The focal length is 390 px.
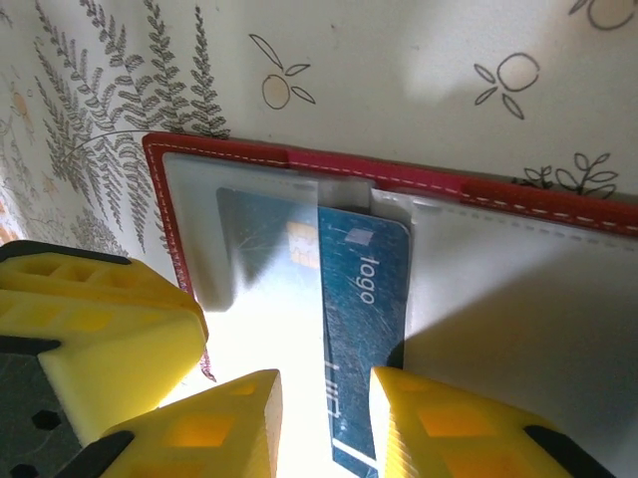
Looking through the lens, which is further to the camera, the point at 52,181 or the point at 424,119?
the point at 52,181

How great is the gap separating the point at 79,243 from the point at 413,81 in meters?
0.23

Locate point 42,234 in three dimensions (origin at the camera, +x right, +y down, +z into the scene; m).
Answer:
(-0.198, -0.003, 0.272)

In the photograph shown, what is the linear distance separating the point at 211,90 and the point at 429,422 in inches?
3.72

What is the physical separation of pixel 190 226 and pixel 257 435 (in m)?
0.08

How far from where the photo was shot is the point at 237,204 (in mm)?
106

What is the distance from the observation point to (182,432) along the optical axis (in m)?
0.07

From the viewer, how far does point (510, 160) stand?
6.5 centimetres

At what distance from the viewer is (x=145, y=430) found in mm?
63

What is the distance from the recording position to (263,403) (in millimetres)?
72

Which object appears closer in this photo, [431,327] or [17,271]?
[431,327]

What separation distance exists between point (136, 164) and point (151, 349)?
0.247ft

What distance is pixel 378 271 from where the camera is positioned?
85 mm

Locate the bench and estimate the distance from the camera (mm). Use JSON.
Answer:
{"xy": [398, 60], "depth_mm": 70}

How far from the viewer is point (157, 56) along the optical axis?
0.371ft

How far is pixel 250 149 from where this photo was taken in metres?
0.10

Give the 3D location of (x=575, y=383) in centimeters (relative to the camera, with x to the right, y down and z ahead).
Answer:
(4.6, 2.6, 7.0)

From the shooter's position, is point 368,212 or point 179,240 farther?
point 179,240

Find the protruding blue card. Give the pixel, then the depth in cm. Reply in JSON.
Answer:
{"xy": [363, 299], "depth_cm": 9.2}
